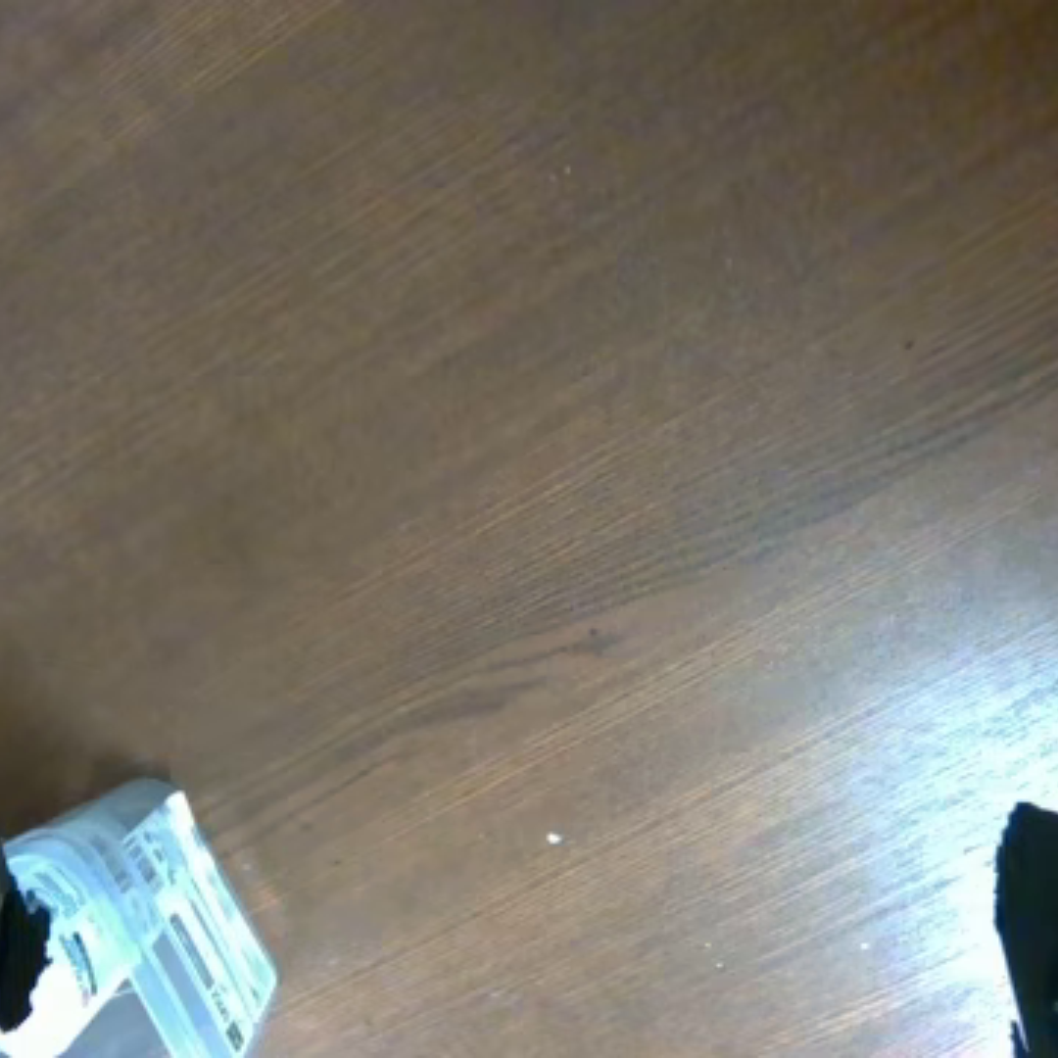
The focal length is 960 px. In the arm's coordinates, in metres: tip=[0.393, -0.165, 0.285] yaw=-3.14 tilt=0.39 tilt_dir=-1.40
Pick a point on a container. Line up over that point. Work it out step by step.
Container: pixel (160, 980)
Spot straight below the gripper: (521, 577)
Error right in the picture ≈ -0.118 m
Error up in the picture ≈ -0.129 m
Picture right, in the arm's axes = (cos(yaw), sin(yaw)) = (cos(-3.14), sin(-3.14)) = (-1.000, -0.002)
Picture up, in the arm's axes = (-sin(yaw), cos(yaw)) = (0.002, -1.000)
Move = error right * picture right + error up * picture up = -0.118 * (-1.000, -0.002) + (-0.129) * (0.002, -1.000) = (0.118, 0.129) m
Target = tip + move = (0.393, -0.165) + (0.118, 0.129) = (0.511, -0.036) m
Distance to move = sqrt(0.118^2 + 0.129^2) = 0.175 m
Lined up before the move (within 0.02 m)? 0.175 >= 0.02, so no
